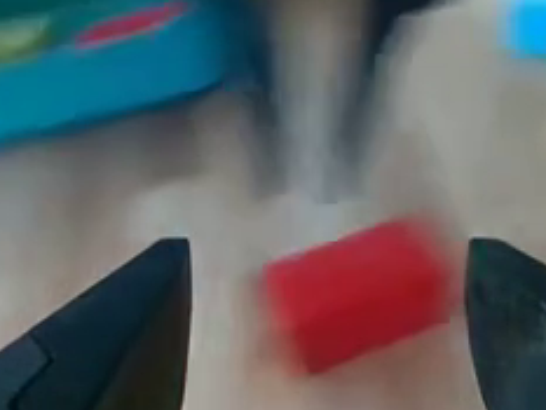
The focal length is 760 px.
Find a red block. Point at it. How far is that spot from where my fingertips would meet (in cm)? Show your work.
Where the fingertips would meet: at (337, 277), depth ≈ 11.0 cm
Red block: at (359, 291), depth ≈ 25.0 cm
Forward = object depth − fingertip depth = 25.0 − 11.0 = 14.0 cm
Right of the fingertips ≈ 2.0 cm
Down from the fingertips ≈ 2.9 cm
Straight-line distance = √(forward² + right² + down²) = √(14.0² + 2.0² + 2.9²) = 14.4 cm
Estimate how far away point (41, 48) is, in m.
0.440
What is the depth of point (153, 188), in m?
0.345
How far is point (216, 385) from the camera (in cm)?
26.4
